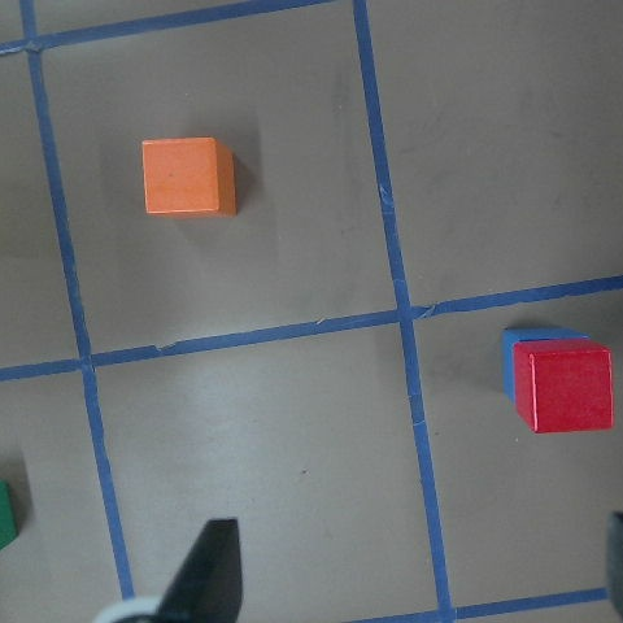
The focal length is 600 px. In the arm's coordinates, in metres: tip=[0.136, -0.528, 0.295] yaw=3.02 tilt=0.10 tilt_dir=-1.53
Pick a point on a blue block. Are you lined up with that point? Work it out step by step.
Blue block: at (512, 336)
Where the gripper would land: (399, 381)
Offset right in the picture ~ 0.080 m
Offset up in the picture ~ 0.034 m
Picture right, in the arm's axes = (cos(yaw), sin(yaw)) = (cos(3.02), sin(3.02)) = (-0.993, 0.121)
Picture up, in the arm's axes = (-sin(yaw), cos(yaw)) = (-0.121, -0.993)
Move = offset right * picture right + offset up * picture up = 0.080 * (-0.993, 0.121) + 0.034 * (-0.121, -0.993) = (-0.084, -0.024) m
Goal = tip + move = (0.136, -0.528) + (-0.084, -0.024) = (0.052, -0.552) m
Length of the move = sqrt((-0.084)**2 + (-0.024)**2) = 0.087 m
Lined up (within 0.02 m)? 0.087 >= 0.02, so no
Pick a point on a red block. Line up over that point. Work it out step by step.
Red block: at (561, 375)
Where the gripper would land: (399, 381)
Offset right in the picture ~ 0.094 m
Offset up in the picture ~ 0.015 m
Picture right, in the arm's axes = (cos(yaw), sin(yaw)) = (cos(3.02), sin(3.02)) = (-0.993, 0.121)
Picture up, in the arm's axes = (-sin(yaw), cos(yaw)) = (-0.121, -0.993)
Move = offset right * picture right + offset up * picture up = 0.094 * (-0.993, 0.121) + 0.015 * (-0.121, -0.993) = (-0.095, -0.004) m
Goal = tip + move = (0.136, -0.528) + (-0.095, -0.004) = (0.041, -0.532) m
Length of the move = sqrt((-0.095)**2 + (-0.004)**2) = 0.095 m
Lined up to begin with (within 0.02 m)? 0.095 >= 0.02, so no
